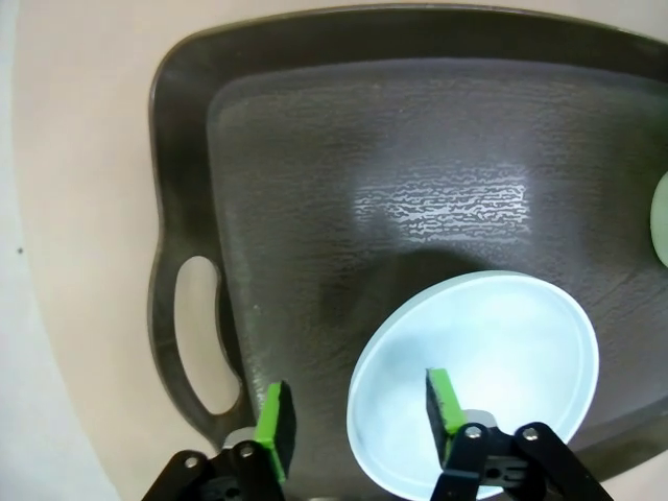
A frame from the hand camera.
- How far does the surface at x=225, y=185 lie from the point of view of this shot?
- 174 millimetres
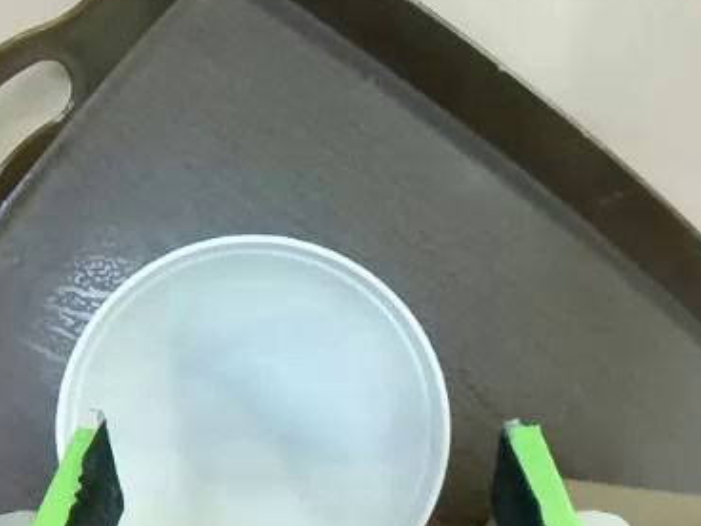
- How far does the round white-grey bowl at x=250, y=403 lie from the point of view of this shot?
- 221 millimetres
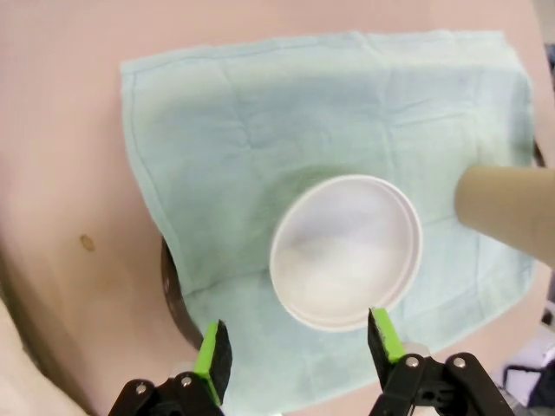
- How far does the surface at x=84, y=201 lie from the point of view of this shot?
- 205 millimetres
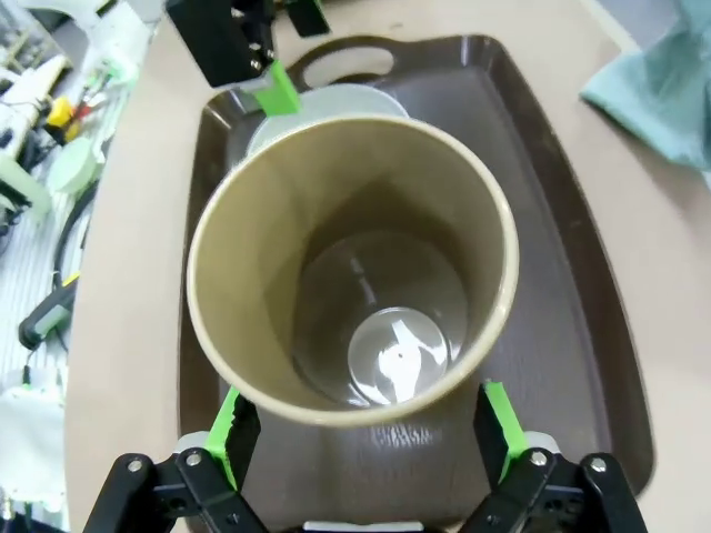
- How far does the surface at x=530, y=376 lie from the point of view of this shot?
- 225 millimetres
